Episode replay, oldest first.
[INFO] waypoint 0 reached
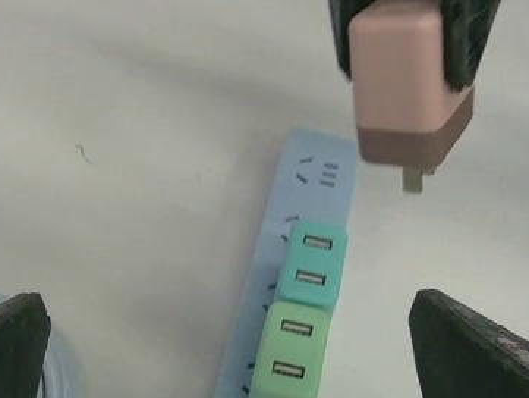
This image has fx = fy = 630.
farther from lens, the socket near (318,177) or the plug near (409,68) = the socket
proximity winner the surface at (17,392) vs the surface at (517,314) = the surface at (17,392)
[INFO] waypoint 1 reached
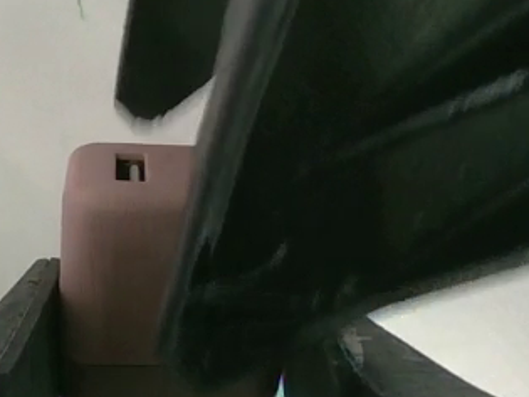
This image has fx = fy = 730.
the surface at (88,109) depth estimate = 281 millimeters
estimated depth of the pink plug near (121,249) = 115 millimeters
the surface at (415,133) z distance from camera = 81 millimeters
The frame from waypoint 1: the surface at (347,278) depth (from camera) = 90 millimeters
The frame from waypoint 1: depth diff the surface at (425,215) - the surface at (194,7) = -71 millimeters
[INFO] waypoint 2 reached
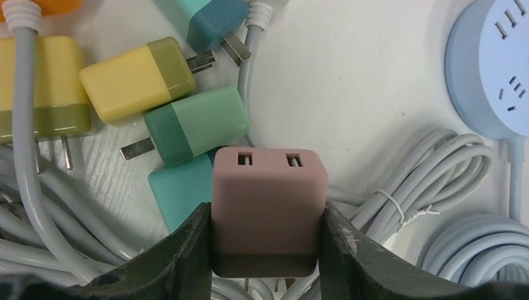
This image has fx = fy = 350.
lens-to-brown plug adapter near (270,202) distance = 117 millimeters
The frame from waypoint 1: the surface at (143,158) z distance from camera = 125 millimeters
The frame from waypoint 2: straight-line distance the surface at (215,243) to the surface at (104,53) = 125 millimeters
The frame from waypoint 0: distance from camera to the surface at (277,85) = 434 millimeters
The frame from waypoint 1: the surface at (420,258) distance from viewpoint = 90 millimeters
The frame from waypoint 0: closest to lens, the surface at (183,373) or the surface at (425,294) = the surface at (425,294)
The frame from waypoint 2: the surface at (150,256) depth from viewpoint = 90 millimeters
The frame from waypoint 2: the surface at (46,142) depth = 179 millimeters
